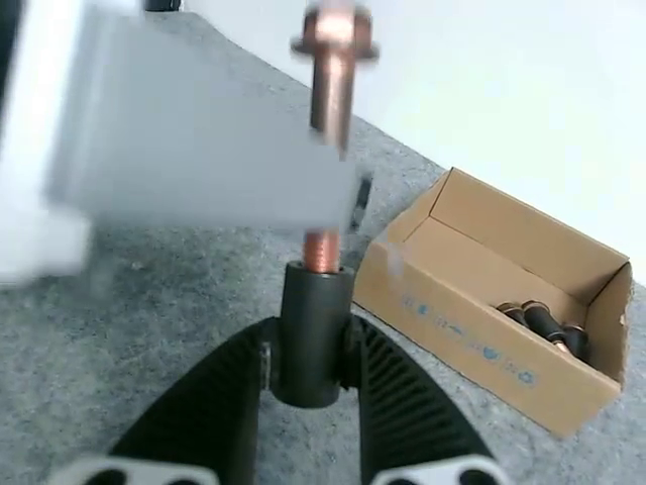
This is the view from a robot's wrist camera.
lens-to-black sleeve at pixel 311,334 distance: 10.8 cm
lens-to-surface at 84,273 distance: 25.6 cm
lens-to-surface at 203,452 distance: 7.5 cm
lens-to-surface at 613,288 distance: 33.3 cm
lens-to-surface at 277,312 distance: 27.2 cm
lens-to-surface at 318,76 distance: 10.7 cm
